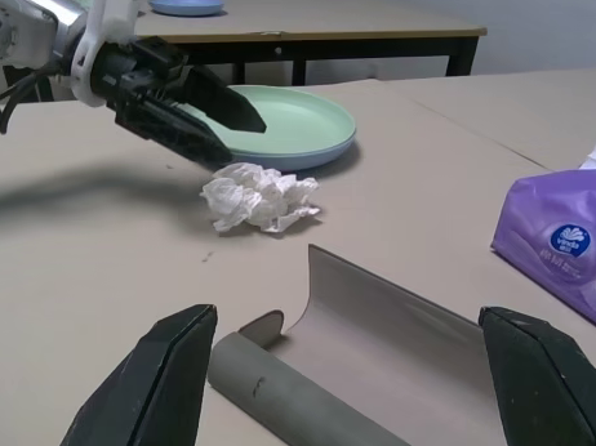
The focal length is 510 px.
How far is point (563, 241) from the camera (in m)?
0.336
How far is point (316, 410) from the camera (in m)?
0.228
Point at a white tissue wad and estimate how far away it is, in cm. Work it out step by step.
Pixel: (254, 195)
Endpoints: (203, 196), (308, 199)
Span in the image = √((308 − 203)² + (199 − 196)²) = 105 px
Actual span ≈ 8.5 cm
Depth = focal length × actual span / span in the image = 510 × 8.5 / 105 = 41.3 cm
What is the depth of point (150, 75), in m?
0.369
